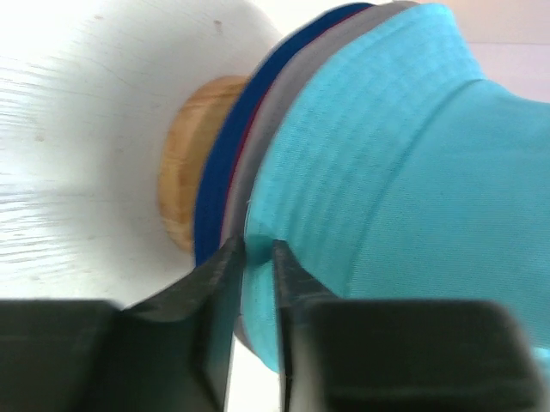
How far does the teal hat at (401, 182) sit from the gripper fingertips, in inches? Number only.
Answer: 2.7
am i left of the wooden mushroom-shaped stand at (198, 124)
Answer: nope
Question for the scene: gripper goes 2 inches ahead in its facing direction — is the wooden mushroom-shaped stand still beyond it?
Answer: yep
